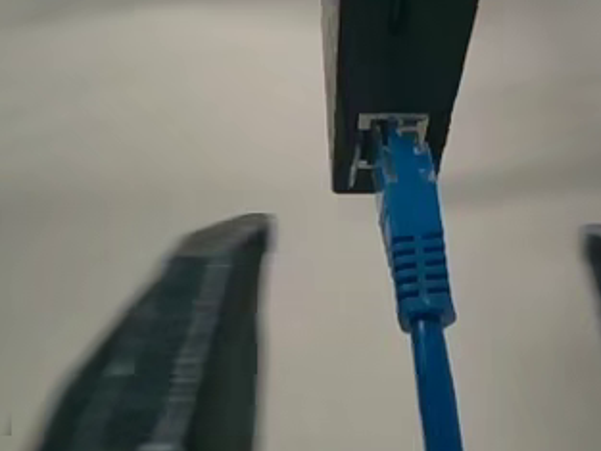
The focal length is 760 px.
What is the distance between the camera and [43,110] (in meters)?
0.272

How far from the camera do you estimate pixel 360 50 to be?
0.335ft

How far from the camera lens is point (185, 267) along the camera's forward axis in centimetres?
8.7

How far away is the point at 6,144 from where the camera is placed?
266 mm

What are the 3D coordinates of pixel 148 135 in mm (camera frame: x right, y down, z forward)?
(-51, -31, 262)

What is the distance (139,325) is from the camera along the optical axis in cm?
7.3

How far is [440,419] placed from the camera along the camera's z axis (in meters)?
0.095

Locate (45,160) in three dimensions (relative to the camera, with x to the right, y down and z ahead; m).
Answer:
(-0.085, -0.022, 0.261)

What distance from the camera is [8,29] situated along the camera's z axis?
29.5 centimetres

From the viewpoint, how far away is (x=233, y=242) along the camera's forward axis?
99 millimetres

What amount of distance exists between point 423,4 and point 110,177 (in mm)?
176

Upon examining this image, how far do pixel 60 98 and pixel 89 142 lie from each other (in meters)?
0.025

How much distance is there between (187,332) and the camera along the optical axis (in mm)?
72

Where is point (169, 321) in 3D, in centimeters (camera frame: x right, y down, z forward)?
(-1.2, 0.9, 7.3)

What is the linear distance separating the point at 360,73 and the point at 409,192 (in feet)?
0.062
